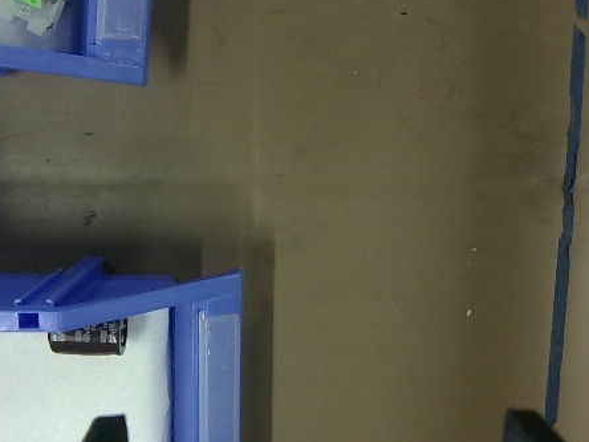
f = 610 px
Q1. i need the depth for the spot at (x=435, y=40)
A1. around 43.8 centimetres

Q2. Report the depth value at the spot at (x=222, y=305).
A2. around 39.1 centimetres

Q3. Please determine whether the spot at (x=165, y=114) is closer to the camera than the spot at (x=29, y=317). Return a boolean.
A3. false

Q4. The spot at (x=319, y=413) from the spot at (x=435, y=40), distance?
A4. around 29.1 centimetres

